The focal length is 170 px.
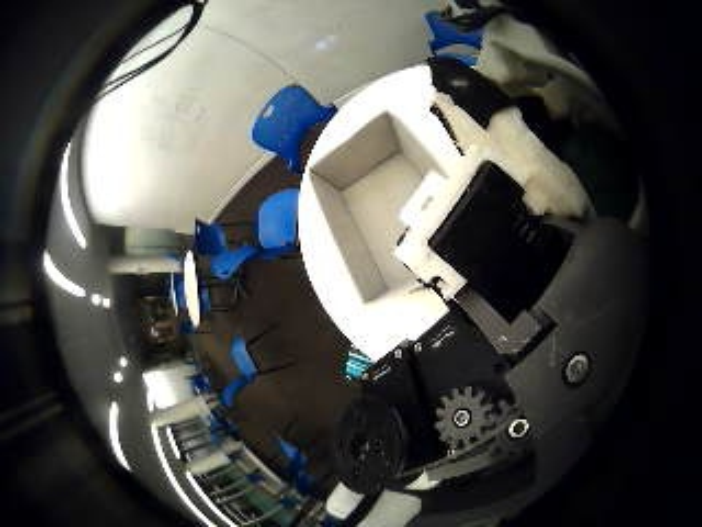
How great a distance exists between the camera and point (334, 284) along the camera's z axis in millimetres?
497

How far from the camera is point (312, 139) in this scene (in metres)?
1.721

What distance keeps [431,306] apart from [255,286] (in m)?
2.400

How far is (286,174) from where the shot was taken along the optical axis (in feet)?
6.511

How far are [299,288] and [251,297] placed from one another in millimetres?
1076

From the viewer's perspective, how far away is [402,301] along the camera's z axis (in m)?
0.401

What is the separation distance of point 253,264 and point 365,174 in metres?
2.316

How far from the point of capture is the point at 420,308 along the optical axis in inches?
14.90

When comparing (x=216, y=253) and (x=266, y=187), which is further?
(x=266, y=187)

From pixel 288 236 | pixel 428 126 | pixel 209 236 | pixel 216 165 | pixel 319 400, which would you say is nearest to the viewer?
pixel 428 126

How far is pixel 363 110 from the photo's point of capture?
0.449m

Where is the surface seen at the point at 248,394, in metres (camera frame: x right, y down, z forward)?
(-2.068, 2.801, 2.415)

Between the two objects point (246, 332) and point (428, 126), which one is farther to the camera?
point (246, 332)

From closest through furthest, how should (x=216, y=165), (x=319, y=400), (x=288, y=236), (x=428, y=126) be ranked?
(x=428, y=126)
(x=288, y=236)
(x=319, y=400)
(x=216, y=165)

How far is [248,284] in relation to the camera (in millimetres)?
2259

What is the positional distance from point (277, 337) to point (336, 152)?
2234 mm

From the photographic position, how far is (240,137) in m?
1.735

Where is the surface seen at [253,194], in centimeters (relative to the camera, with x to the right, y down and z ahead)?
(-158.9, -108.6, 238.3)

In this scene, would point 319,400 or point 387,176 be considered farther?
point 319,400

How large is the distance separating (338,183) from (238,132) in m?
2.528

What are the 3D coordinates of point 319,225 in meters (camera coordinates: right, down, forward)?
(-0.097, -0.113, 0.527)

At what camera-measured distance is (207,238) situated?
1.357 meters

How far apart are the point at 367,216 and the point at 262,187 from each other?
8.253ft
